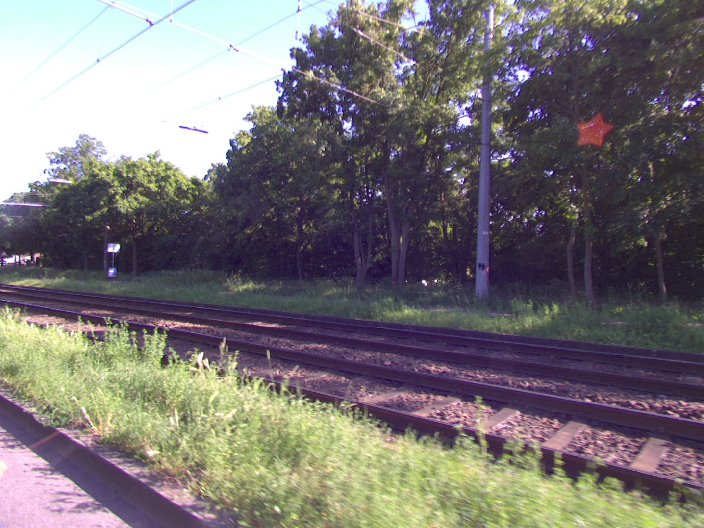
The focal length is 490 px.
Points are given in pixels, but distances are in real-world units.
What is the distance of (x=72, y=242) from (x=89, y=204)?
1429 cm

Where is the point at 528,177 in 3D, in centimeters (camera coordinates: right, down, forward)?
(617, -297, 1719)

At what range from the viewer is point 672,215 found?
546 inches

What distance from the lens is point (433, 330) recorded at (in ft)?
34.2

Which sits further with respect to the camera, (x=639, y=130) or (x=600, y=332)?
(x=639, y=130)

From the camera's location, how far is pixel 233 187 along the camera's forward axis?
102 ft

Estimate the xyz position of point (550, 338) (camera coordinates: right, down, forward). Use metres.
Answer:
(3.63, 1.31, 9.06)

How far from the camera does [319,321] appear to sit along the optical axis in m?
12.5

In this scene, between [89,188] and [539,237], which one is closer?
[539,237]

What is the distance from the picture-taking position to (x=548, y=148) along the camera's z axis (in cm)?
1420

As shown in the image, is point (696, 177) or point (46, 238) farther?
point (46, 238)

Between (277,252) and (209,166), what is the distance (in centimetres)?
1702

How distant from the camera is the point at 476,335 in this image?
9757mm

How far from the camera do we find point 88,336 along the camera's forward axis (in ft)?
35.1

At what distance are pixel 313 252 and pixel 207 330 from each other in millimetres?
24978

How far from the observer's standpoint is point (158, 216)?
44.3m

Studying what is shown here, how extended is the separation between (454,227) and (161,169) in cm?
2977

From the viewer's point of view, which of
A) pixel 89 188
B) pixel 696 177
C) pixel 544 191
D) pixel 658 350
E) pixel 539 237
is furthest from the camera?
pixel 89 188

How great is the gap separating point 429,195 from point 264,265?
19.1 metres

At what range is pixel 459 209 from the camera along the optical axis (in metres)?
28.0

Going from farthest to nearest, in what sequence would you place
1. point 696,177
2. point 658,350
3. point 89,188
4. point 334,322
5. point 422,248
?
1. point 89,188
2. point 422,248
3. point 696,177
4. point 334,322
5. point 658,350

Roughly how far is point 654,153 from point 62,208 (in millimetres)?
46728

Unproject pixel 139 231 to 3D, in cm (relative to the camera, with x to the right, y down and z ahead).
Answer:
(-2139, -318, 4878)
